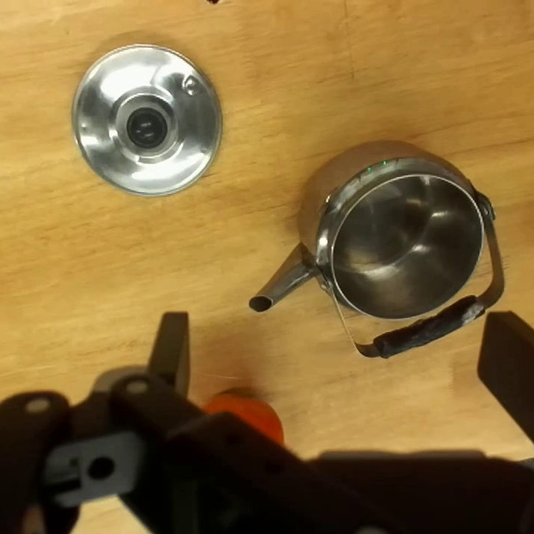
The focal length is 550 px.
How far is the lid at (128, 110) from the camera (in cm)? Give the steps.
Actual size ≈ 9.3 cm
Edges: (79, 86), (214, 153)
Size in pixels = √((214 - 79)² + (153 - 86)²) = 151 px
Depth = focal length × actual size / size in pixels = 550 × 9.3 / 151 = 33.9 cm
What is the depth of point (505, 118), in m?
0.38
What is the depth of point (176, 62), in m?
0.34
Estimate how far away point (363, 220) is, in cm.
39.8
